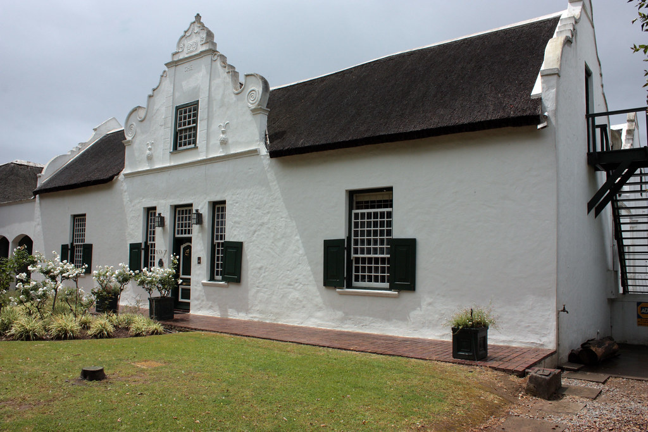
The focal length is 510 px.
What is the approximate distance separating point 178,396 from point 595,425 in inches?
185

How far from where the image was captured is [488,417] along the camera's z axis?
5723 mm

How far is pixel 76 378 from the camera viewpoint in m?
6.45

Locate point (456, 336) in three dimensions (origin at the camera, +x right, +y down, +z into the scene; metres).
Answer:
(2.05, 1.86, 7.91)

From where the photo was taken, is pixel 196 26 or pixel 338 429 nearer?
pixel 338 429

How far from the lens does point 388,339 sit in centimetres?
981

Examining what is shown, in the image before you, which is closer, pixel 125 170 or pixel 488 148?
pixel 488 148

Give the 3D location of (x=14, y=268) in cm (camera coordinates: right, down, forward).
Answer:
(-707, 120, 1170)

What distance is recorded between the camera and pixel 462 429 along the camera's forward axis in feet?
17.3

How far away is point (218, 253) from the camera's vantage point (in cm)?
1386

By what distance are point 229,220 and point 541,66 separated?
8098 millimetres

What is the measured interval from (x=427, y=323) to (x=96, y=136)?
57.3 ft

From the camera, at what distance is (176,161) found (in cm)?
1484

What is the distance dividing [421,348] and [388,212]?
3.10m

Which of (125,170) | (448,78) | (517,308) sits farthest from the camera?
(125,170)

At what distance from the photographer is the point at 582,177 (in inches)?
416

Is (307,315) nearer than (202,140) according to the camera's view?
Yes

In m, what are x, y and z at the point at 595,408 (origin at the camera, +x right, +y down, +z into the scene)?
(3.34, 2.37, 6.30)

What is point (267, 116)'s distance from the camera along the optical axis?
1363cm

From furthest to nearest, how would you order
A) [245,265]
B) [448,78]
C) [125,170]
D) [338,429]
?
1. [125,170]
2. [245,265]
3. [448,78]
4. [338,429]

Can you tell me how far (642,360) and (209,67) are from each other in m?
12.4

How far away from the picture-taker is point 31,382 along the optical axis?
6.25m

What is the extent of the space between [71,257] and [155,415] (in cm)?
1477
